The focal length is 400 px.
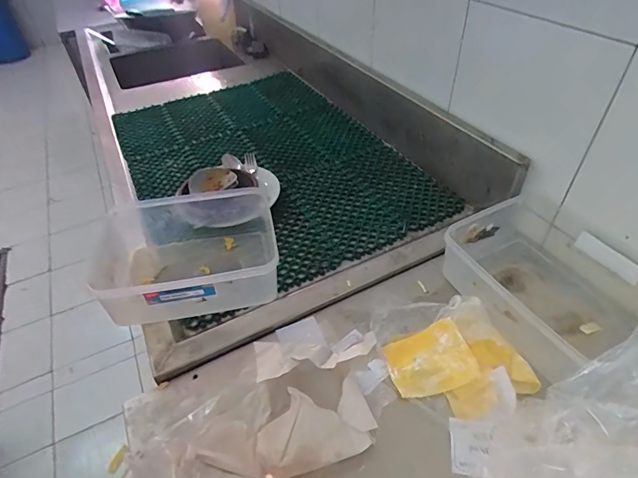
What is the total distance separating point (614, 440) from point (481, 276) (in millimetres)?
244

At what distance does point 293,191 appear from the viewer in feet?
2.953

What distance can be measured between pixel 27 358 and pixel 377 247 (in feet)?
5.235

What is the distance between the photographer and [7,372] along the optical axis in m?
1.557

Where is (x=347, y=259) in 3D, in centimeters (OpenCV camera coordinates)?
(5.3, 3.7, 74.1)

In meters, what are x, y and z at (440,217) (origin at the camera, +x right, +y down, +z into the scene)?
(0.248, -0.045, 0.817)

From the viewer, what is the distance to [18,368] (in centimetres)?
156.6

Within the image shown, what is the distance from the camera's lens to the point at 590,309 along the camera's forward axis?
62.8cm

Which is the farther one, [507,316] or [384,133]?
[384,133]

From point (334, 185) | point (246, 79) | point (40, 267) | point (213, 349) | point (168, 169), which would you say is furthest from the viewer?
point (40, 267)

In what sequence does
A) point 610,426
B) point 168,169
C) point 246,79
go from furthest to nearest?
point 246,79
point 168,169
point 610,426

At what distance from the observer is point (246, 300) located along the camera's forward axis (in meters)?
0.650

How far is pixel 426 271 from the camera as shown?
0.705 meters

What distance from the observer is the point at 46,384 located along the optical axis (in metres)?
1.494

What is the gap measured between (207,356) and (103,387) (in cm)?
113.8

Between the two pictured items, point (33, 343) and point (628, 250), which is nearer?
point (628, 250)

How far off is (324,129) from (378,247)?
0.490 m

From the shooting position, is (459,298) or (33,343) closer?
(459,298)

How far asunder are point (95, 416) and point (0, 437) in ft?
1.166

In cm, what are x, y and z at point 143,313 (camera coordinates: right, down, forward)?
(-27.2, 11.6, 61.8)

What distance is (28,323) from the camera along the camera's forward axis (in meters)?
1.743

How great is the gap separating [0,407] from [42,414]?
0.466 feet

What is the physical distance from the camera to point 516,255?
2.363 ft
